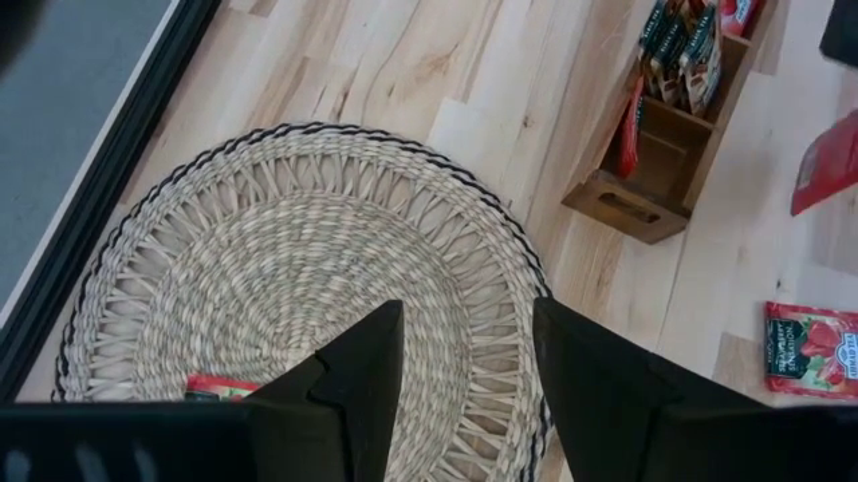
Give the lateral move that would center the gripper on the red strawberry tea sachet near (811, 334). [m] Answer in JSON. Count right as positive.
=> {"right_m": 0.264}
How much more must the gripper move forward for its fingers to be level with the red strawberry tea sachet near (811, 334) (m)? Answer in JSON.
=> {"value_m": 0.174}
